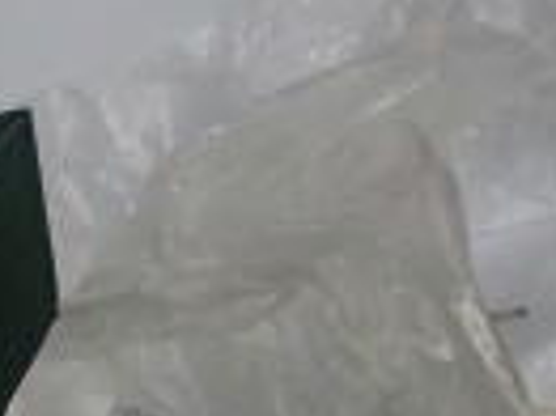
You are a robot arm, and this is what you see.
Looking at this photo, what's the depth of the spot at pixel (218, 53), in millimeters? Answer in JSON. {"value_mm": 293}
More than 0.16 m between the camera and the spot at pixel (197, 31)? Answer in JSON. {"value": true}
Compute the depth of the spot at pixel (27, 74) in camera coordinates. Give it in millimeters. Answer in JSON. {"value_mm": 297}
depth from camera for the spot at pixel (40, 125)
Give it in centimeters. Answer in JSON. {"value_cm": 26.8}
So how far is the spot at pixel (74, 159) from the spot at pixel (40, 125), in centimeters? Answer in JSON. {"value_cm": 1.5}
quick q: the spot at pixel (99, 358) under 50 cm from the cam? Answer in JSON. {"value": true}
